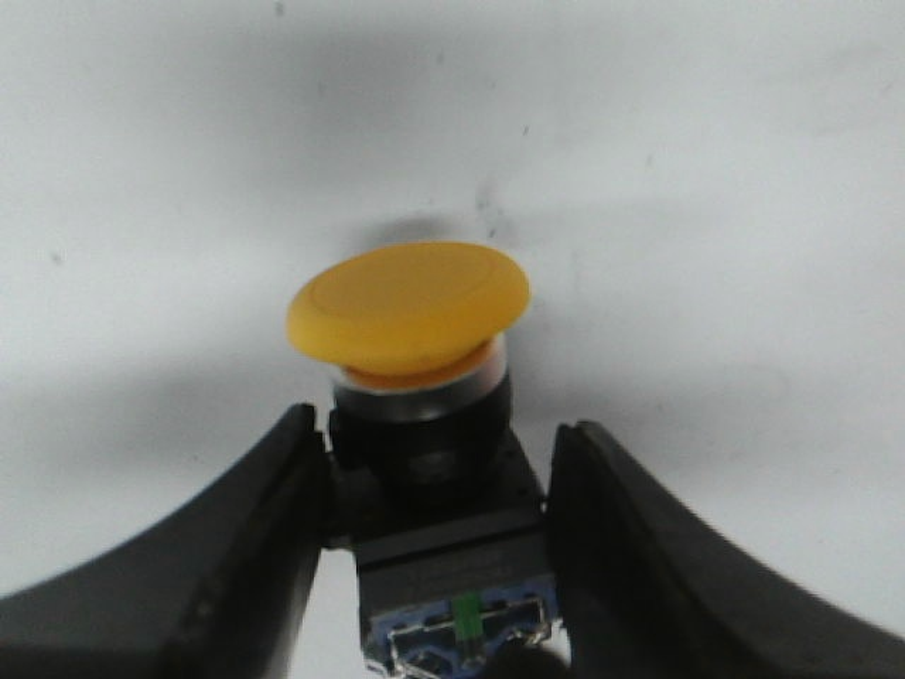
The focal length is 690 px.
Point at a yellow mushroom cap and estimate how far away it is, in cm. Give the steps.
Location: (398, 310)
Opposite edges: (288, 326), (528, 292)
Size in pixels = √((528 − 288)² + (326 − 292)²) = 242 px
Actual size ≈ 4.0 cm
Depth = focal length × actual size ÷ size in pixels = 690 × 4.0 ÷ 242 = 11.4 cm
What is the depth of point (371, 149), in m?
0.150
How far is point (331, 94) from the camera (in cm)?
14.6
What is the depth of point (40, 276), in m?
0.145
